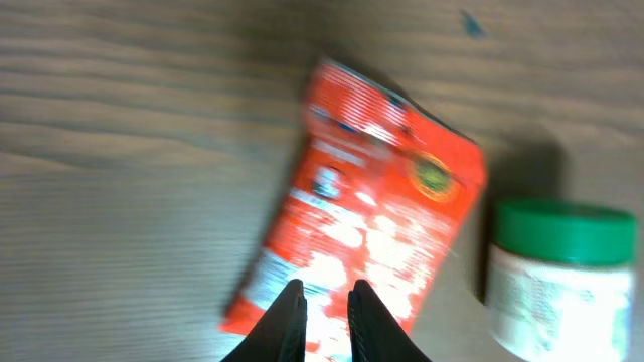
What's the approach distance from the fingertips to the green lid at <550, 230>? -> 6.6 cm.
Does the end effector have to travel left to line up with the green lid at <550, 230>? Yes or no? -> No.
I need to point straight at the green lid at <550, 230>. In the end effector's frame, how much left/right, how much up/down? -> 11.6 cm to the right; 2.3 cm down.
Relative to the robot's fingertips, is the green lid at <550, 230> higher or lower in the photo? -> Higher.
